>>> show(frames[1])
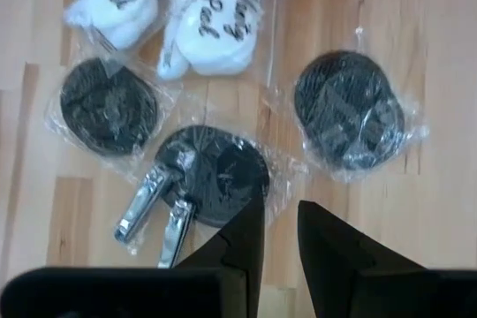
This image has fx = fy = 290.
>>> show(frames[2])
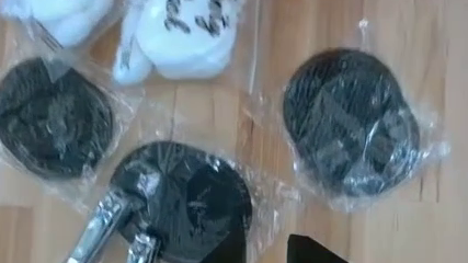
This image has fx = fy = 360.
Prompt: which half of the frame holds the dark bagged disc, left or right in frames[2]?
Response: Right

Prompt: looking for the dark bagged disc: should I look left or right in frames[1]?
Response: Right

